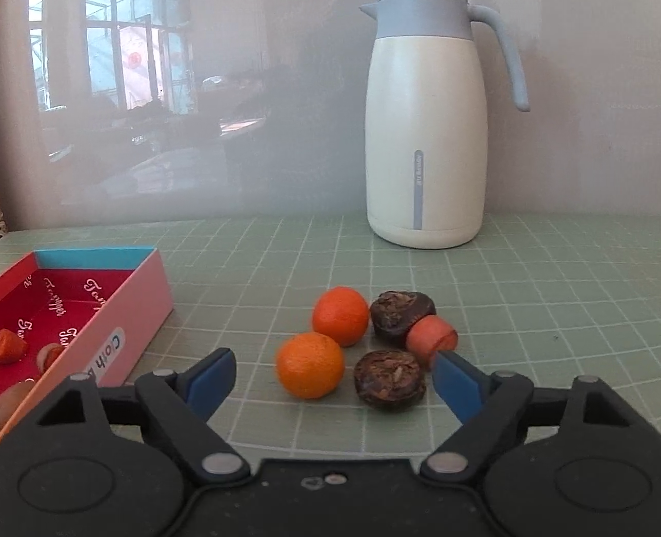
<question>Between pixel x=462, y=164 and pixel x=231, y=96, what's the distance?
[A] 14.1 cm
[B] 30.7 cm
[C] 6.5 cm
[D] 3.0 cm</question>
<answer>B</answer>
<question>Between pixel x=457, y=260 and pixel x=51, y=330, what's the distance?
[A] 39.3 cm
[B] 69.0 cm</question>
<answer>A</answer>
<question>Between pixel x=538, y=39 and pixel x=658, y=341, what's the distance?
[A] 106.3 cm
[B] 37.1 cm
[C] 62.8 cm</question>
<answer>B</answer>
